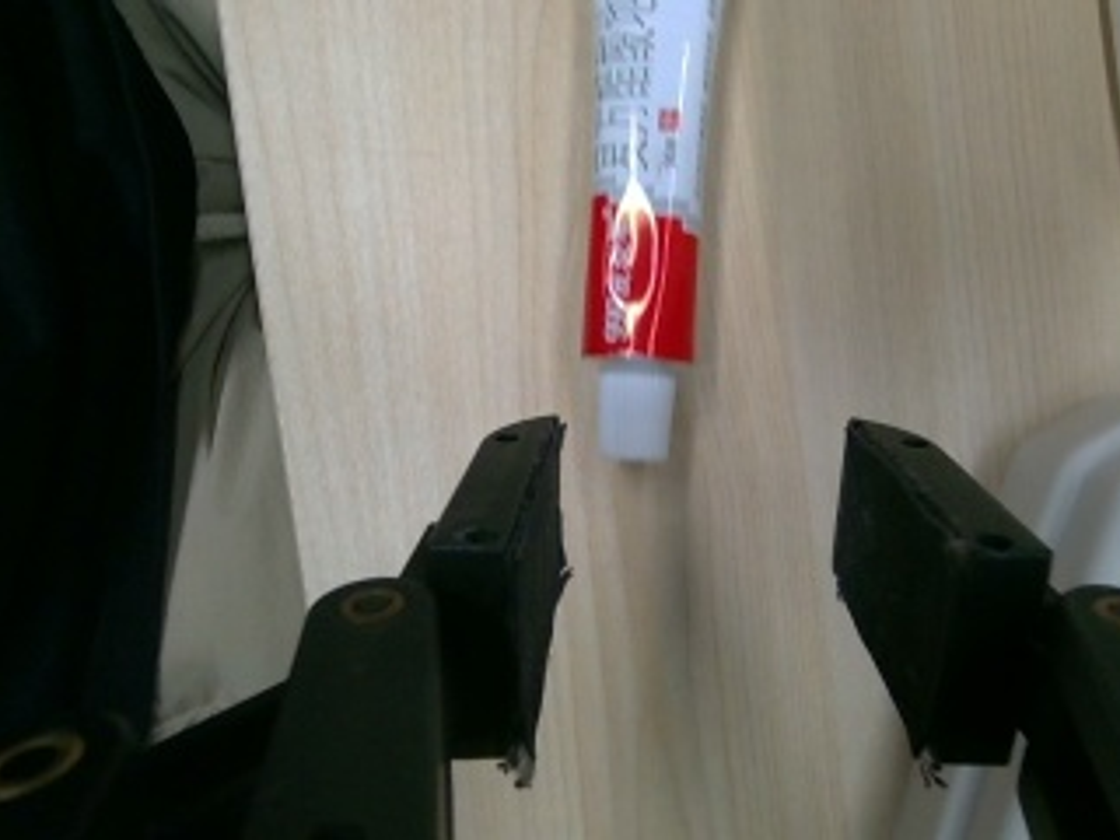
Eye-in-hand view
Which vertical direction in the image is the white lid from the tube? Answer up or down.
down

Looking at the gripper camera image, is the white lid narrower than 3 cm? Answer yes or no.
Yes.

